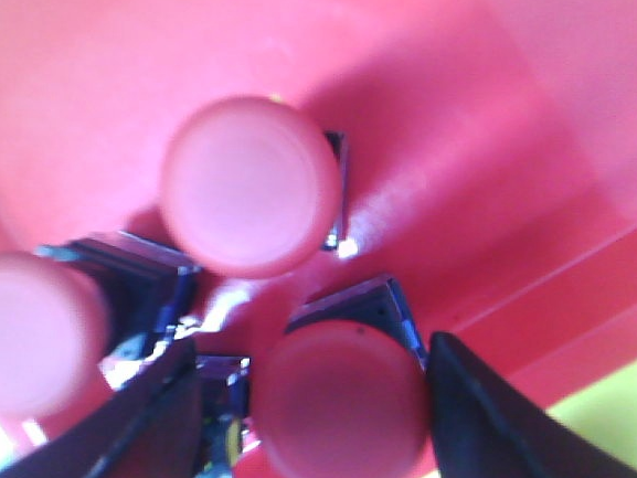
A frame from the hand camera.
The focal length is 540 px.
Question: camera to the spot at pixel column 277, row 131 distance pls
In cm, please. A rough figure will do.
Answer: approximately 11 cm

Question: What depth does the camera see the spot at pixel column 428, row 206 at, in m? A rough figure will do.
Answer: approximately 0.18 m

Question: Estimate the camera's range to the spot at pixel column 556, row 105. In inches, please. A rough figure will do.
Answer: approximately 7 in

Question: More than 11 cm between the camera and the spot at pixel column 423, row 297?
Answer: yes

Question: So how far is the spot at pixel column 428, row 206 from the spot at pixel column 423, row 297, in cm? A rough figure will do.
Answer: approximately 3 cm

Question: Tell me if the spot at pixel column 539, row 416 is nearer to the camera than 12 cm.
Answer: yes

